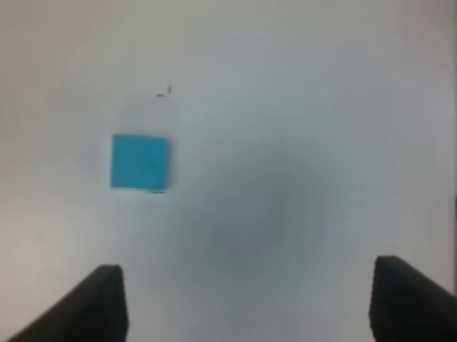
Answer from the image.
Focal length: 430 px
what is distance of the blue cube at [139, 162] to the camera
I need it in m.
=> ~0.328 m.
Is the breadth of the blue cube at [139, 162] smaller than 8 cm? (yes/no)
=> Yes.
